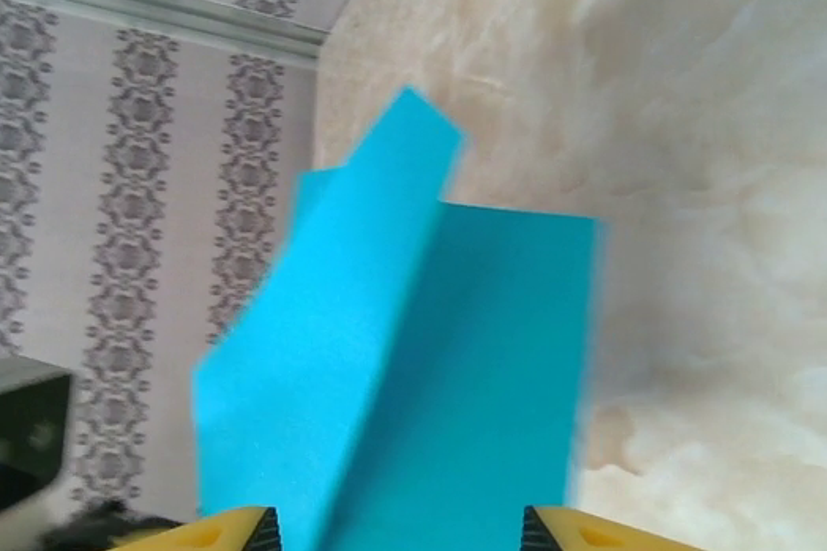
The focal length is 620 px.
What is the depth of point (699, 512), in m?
0.21
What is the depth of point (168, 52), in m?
0.76
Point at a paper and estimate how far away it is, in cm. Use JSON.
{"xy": [458, 428], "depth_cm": 17.8}
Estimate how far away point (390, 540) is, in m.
0.17
